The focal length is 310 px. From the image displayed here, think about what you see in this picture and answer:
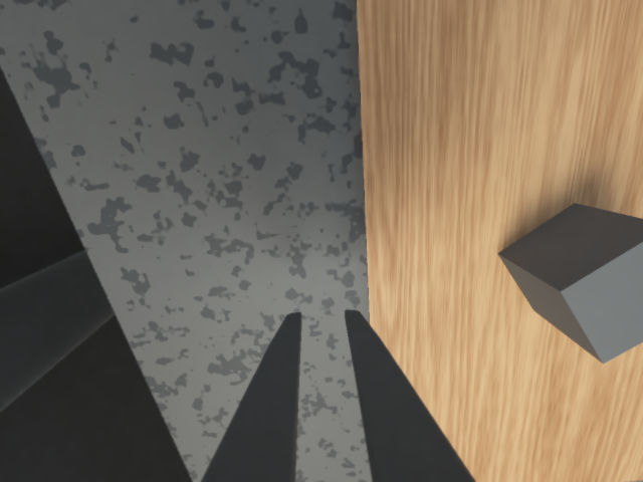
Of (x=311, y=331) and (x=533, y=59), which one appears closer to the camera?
(x=533, y=59)

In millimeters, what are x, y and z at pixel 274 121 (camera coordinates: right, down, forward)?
(-20, -51, 130)

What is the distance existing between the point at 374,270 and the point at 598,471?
205 millimetres

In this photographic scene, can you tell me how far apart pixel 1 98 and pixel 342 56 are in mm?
545

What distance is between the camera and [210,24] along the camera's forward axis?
0.391ft

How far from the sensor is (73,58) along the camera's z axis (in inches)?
4.80

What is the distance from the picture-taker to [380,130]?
0.129 metres

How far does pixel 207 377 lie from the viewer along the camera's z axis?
0.170m

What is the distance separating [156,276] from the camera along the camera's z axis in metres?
0.151

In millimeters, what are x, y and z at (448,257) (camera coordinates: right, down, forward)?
(61, 8, 148)

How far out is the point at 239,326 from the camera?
0.527 feet

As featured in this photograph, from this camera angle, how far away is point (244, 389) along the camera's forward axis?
0.173 meters

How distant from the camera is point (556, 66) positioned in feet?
0.405

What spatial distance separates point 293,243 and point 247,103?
0.064m

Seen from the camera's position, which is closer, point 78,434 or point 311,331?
point 311,331

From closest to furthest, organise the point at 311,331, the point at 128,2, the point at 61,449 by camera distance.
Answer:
the point at 128,2
the point at 311,331
the point at 61,449

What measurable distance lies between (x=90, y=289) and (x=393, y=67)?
379mm
